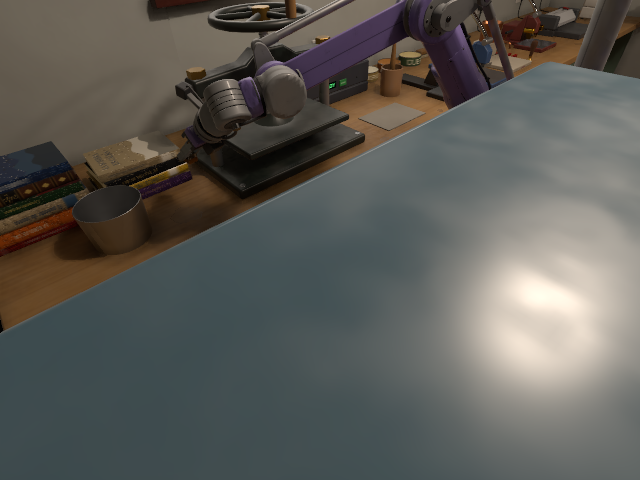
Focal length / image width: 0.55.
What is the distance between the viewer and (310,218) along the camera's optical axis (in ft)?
0.410

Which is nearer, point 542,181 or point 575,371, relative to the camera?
point 575,371

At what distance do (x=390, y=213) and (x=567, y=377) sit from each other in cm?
6.7

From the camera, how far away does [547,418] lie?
74 mm

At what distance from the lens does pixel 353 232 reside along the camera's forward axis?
119 millimetres

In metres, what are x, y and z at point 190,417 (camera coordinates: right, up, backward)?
(-0.027, -0.037, -0.076)

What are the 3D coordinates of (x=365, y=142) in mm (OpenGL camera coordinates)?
(144, 308, -1150)

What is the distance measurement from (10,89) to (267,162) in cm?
66.4

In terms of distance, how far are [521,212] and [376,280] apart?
2.38 inches

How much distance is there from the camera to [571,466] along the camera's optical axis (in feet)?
0.221

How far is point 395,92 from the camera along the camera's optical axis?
55.81 inches

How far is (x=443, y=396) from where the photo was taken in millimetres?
78

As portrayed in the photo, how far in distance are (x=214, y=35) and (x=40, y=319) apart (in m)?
1.320

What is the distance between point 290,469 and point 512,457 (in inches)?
1.65

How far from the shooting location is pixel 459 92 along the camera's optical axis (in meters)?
0.801

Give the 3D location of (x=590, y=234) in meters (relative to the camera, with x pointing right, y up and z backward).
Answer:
(0.085, 0.002, -0.115)

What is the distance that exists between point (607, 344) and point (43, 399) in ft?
0.423

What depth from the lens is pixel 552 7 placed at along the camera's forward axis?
8.637ft

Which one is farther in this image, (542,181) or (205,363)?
(542,181)

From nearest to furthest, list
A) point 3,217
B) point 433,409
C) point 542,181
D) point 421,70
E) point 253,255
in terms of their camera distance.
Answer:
1. point 433,409
2. point 253,255
3. point 542,181
4. point 3,217
5. point 421,70

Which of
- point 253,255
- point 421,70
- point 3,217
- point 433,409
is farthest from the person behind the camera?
point 421,70

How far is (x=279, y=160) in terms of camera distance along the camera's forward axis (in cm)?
102.1

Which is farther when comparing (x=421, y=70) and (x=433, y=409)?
(x=421, y=70)
